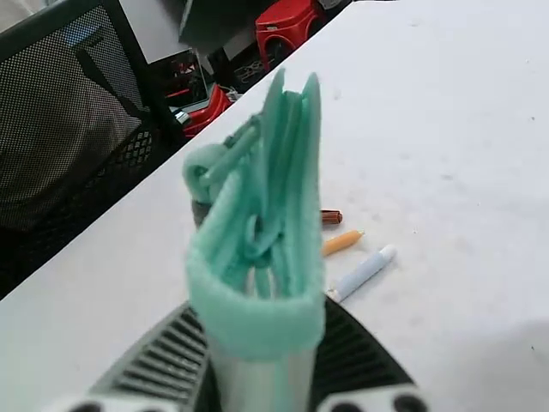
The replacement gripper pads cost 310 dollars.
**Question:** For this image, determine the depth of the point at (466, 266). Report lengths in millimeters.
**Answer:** About 296 millimeters.

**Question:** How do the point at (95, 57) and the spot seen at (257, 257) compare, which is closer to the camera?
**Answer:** The spot seen at (257, 257).

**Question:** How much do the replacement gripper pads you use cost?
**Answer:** 310 dollars

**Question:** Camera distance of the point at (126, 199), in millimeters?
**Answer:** About 542 millimeters.

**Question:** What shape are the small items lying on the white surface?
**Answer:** Thin, rounded sticks

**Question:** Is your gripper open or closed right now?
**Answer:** My gripper looks closed on the teal, folded item.

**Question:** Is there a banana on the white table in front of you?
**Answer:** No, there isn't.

